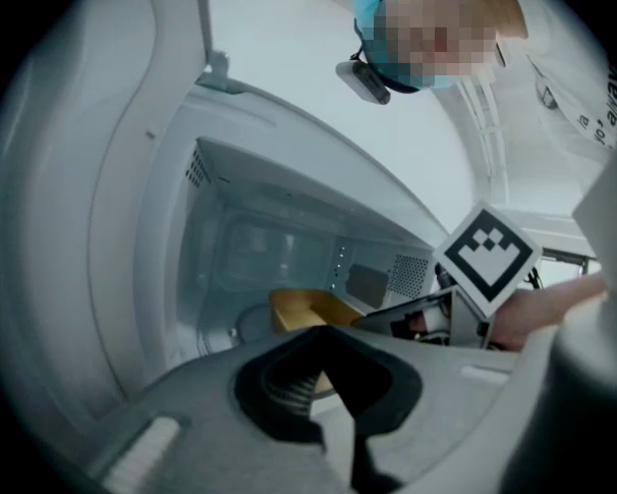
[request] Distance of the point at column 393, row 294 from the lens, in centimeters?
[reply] 24.2 centimeters.
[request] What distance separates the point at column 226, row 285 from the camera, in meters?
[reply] 0.295 meters.
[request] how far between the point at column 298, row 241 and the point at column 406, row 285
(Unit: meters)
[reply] 0.247 meters.
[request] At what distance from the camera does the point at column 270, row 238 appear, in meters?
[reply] 0.336 meters.
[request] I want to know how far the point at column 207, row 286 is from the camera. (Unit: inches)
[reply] 10.0 inches.
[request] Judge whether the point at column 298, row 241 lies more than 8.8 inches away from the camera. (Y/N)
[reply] Y.
